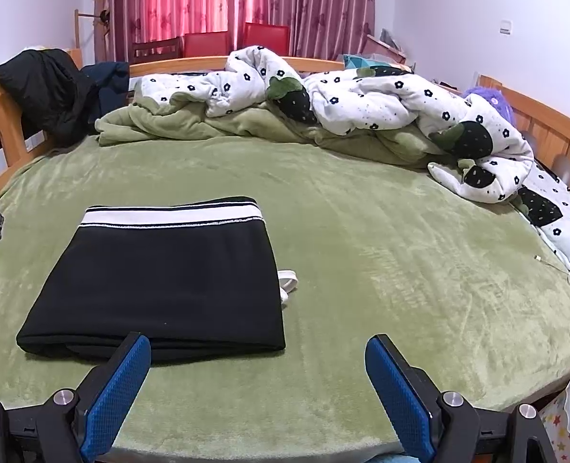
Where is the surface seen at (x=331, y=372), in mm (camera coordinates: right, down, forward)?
(53, 153, 297)

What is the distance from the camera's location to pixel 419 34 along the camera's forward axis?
1.764 metres

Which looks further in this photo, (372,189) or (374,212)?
(372,189)

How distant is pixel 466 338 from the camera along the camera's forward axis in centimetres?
33.7

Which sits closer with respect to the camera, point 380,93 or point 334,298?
point 334,298

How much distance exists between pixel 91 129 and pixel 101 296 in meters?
0.942

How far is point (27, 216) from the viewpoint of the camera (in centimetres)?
49.2

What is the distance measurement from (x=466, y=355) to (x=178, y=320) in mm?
364

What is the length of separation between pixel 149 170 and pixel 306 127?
0.469 m

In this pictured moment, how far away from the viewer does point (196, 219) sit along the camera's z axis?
0.421m

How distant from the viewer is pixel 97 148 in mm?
826

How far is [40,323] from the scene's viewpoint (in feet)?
0.810

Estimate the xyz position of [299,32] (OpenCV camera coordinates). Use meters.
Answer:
(0.155, -1.635, 2.030)

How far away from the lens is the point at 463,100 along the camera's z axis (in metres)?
0.698

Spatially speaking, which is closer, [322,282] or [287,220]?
[322,282]

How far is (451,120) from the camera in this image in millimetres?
685

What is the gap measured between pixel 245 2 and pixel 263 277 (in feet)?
7.868
